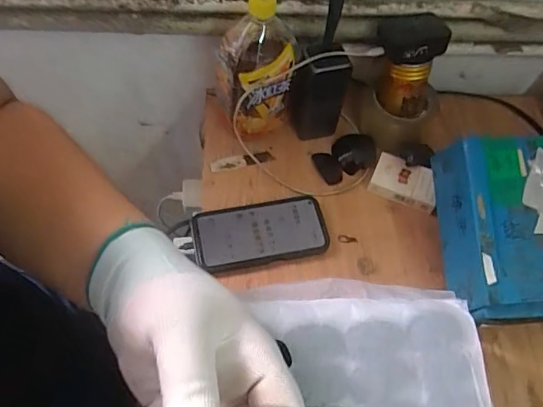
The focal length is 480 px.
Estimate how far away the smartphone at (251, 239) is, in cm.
60.3
